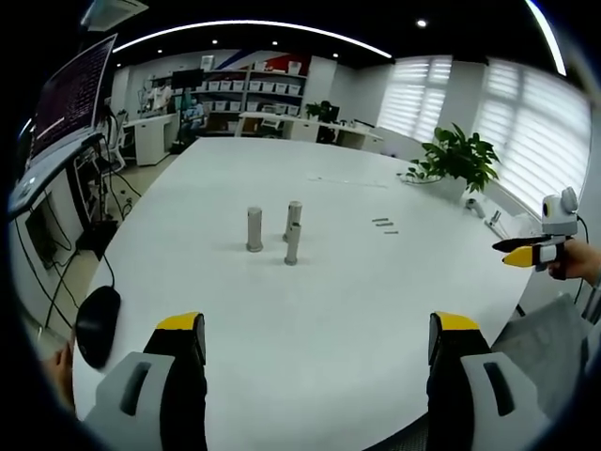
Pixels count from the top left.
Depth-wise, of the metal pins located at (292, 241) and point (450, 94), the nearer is the metal pins located at (292, 241).
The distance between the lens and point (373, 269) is 30cm.
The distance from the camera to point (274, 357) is 16cm.
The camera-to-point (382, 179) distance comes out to 73cm.
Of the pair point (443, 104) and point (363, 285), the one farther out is point (443, 104).
